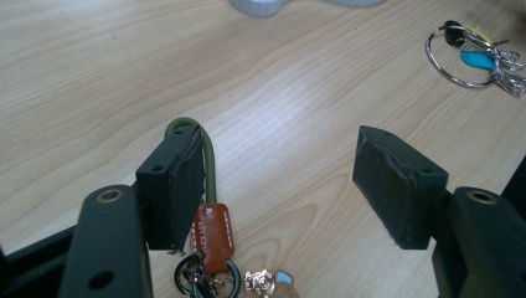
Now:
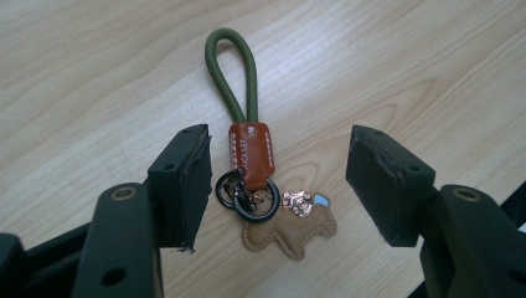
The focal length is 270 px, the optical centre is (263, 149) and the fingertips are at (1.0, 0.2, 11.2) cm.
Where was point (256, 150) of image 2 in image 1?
[215, 231]
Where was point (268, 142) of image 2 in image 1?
[227, 221]
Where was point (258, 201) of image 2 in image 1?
[219, 286]
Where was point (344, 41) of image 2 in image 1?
[294, 121]
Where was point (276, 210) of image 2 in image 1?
[237, 293]
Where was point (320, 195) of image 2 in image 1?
[283, 272]
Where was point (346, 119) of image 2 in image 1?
[302, 192]
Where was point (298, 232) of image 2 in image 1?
out of view
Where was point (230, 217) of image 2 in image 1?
out of view
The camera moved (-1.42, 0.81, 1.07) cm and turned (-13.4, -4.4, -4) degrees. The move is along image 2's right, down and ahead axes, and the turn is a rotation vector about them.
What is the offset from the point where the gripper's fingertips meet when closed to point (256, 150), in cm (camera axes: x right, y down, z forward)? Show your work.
In image 1: (215, 231)
Lens distortion: small
Corrected for the turn = (215, 231) rotated by (13.4, 4.4, 4) degrees = (235, 162)
Disparity in x = 235 - 256 = -21 px
Pixels from centre = 235 - 263 = -28 px
Depth = (focal length × move right - pixels from centre × move ahead) / disparity = (270 × (-1.42) - (-28) × 1.07) / (-21) = (-383.4 - (-29.96)) / (-21) = -353.44 / (-21) = 16.8 cm
Right of the camera = (x - centre x) × depth / focal length = (256 - 263) × 16.8 / 270 = -0.4 cm
Down from the camera = (y - centre y) × depth / focal length = (150 - 149) × 16.8 / 270 = 0.1 cm
From the fingertips = (right, down, depth) - fingertips = (-0.4, 0.1, 16.8) - (1.0, 0.2, 11.2) = (-1.4, -0.1, 5.6) cm
Between the fingers? no
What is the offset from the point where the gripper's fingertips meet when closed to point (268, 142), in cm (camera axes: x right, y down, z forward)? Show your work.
In image 1: (227, 221)
Lens distortion: small
Corrected for the turn = (227, 221) rotated by (13.4, 4.4, 4) degrees = (246, 154)
Disparity in x = 246 - 268 = -22 px
Pixels from centre = 246 - 263 = -17 px
Depth = (focal length × move right - pixels from centre × move ahead) / disparity = (270 × (-1.42) - (-17) × 1.07) / (-22) = (-383.4 - (-18.19)) / (-22) = -365.21 / (-22) = 16.6 cm
Right of the camera = (x - centre x) × depth / focal length = (268 - 263) × 16.6 / 270 = 0.3 cm
Down from the camera = (y - centre y) × depth / focal length = (142 - 149) × 16.6 / 270 = -0.4 cm
From the fingertips = (right, down, depth) - fingertips = (0.3, -0.4, 16.6) - (1.0, 0.2, 11.2) = (-0.7, -0.6, 5.4) cm
Between the fingers? no
